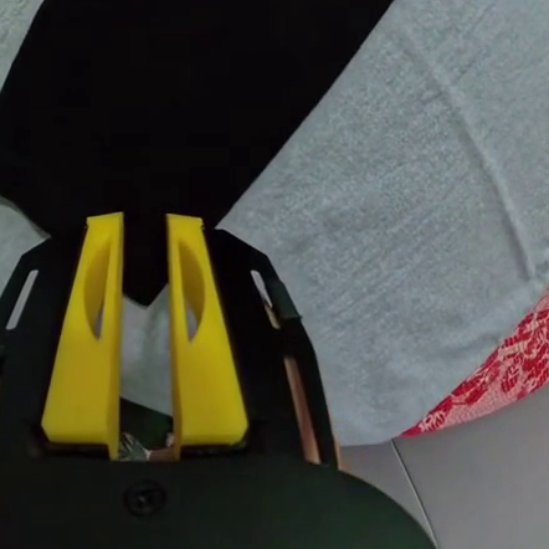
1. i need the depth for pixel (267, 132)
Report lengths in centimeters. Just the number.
18.1
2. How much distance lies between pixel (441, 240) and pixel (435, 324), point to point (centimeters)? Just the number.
7.0
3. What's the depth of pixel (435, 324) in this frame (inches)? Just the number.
10.7
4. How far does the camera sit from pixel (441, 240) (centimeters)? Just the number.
24.0
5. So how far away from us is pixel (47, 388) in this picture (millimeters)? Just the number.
58
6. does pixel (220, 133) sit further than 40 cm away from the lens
nope
